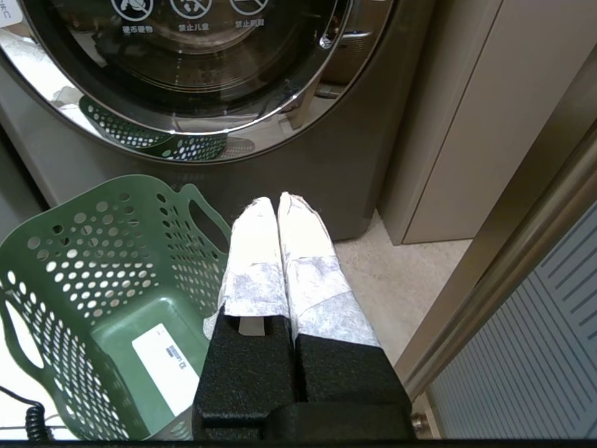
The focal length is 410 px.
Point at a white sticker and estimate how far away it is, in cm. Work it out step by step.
Pixel: (170, 371)
Edge pixels: (152, 379), (185, 359)
Size in pixels = √((185 − 152)² + (379 − 359)²) = 39 px
Physical size ≈ 6.7 cm
Depth = focal length × physical size / size in pixels = 410 × 6.7 / 39 = 70.4 cm
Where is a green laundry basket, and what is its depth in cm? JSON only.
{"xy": [109, 265], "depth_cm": 72.1}
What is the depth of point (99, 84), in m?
0.556
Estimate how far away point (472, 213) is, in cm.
80.2
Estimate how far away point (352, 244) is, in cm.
88.6
